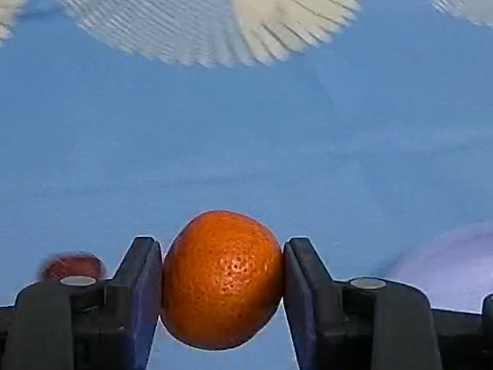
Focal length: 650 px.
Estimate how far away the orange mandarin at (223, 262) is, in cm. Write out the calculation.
Physical size ≈ 3.4 cm
Edge pixels: (220, 349), (225, 211)
Size in pixels = √((225 − 220)² + (349 − 211)²) = 138 px
Distance from the camera = focal length × physical size / size in pixels = 650 × 3.4 / 138 = 16.0 cm
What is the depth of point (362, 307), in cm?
10.8
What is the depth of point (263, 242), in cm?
15.5
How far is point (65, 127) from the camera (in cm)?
44.1
